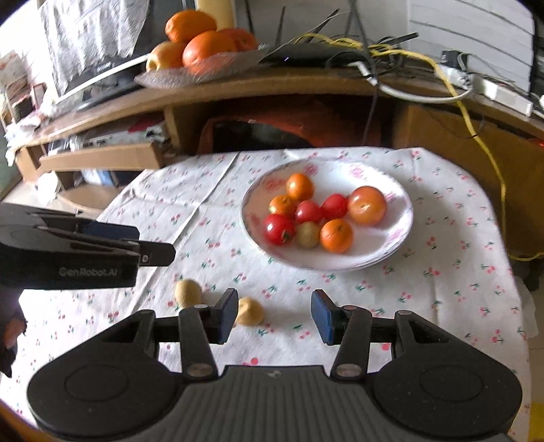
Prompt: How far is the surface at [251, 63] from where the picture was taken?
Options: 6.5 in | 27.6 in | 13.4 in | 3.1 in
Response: 13.4 in

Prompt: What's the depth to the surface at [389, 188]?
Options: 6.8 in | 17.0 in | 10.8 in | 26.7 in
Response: 10.8 in

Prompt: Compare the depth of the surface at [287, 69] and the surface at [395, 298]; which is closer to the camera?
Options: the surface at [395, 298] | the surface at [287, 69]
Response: the surface at [395, 298]

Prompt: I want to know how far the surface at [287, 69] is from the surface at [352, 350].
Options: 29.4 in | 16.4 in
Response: 16.4 in

